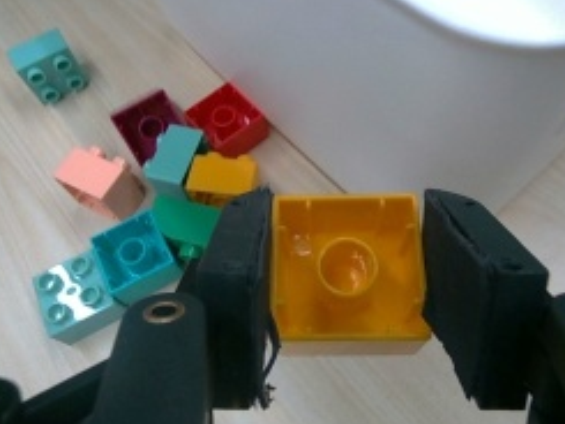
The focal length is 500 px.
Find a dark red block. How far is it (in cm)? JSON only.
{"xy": [224, 114], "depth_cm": 27.2}
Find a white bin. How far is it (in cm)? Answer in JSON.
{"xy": [427, 42], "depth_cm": 12.7}
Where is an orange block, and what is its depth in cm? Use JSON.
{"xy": [95, 178], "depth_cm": 24.2}
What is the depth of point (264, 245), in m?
0.082
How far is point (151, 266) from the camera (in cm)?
23.6
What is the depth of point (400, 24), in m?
0.130
